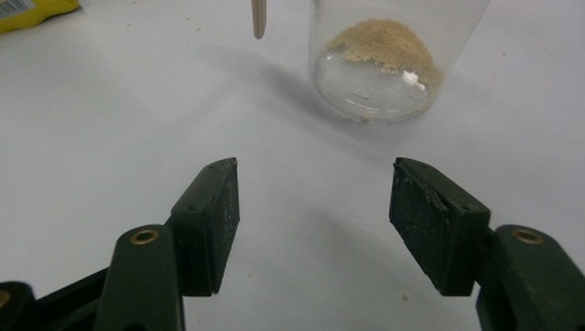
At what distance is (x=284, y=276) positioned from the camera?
0.127 meters

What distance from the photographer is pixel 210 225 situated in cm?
6.9

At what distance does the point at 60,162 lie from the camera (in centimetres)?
16.0

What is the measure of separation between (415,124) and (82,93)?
0.661ft

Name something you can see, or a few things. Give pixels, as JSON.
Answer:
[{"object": "little tan powder", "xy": [387, 47]}]

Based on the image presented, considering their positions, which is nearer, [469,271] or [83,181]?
[469,271]

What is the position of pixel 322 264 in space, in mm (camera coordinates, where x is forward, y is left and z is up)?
(129, -13, -43)

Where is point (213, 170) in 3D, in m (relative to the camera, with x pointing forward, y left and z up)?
(0.089, 0.023, -0.002)

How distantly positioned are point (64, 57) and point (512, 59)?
29.5 centimetres

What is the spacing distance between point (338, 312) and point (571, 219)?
0.372 feet

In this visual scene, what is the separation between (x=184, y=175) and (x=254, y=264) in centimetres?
5.9

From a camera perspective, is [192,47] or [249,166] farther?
[192,47]

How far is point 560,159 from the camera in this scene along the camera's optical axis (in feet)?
0.490

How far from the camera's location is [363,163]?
0.153 metres

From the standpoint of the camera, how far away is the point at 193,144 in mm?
163

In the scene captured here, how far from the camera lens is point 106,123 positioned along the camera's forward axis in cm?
17.3

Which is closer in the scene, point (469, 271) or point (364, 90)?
point (469, 271)

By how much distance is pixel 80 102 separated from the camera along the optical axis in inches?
7.14
